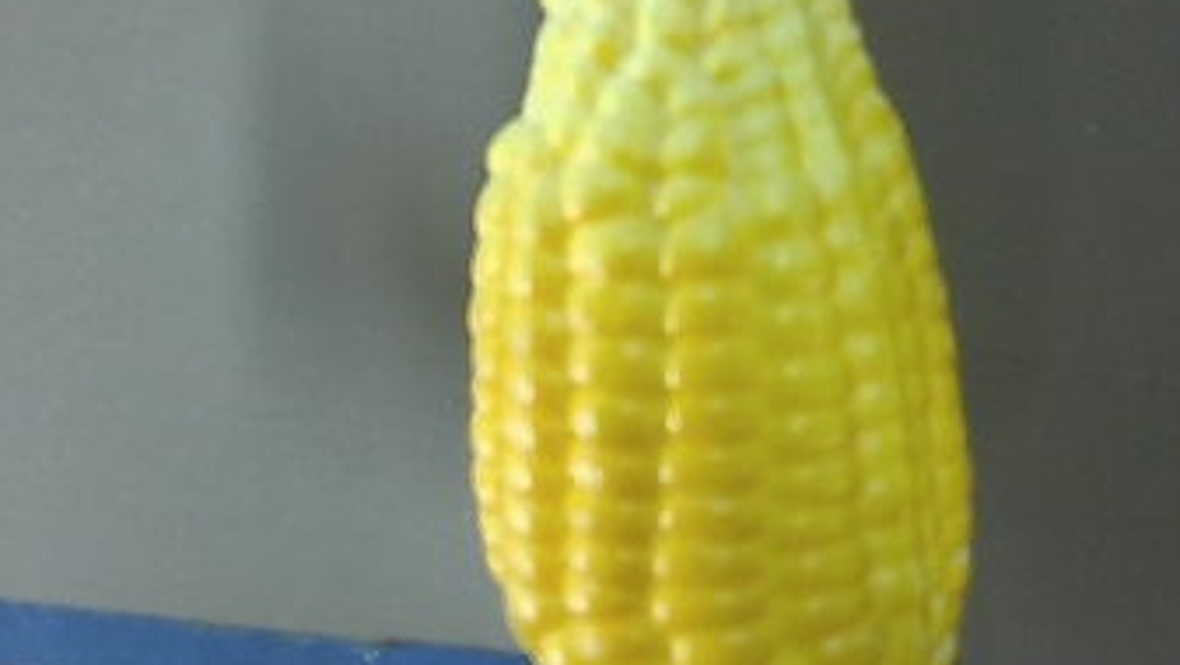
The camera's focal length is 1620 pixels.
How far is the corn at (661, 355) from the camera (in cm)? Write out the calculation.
True size ≈ 3.9 cm
Opposite edges: (475, 360), (951, 349)
Size in the image = √((951 - 475)² + (360 - 349)²) = 476 px
Depth = focal length × true size / size in the image = 1620 × 3.9 / 476 = 13.3 cm
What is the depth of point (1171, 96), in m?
0.202
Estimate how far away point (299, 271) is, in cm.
21.1
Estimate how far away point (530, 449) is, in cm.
13.1
